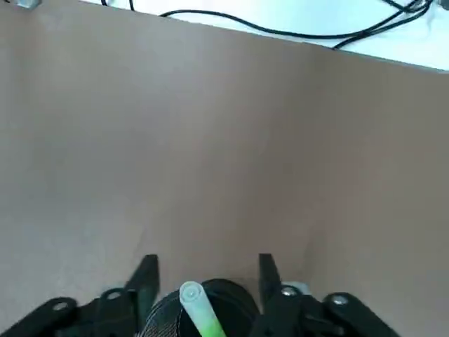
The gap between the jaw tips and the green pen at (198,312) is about 0.038 m.
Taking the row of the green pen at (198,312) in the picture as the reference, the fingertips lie above it.
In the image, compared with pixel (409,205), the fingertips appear lower.
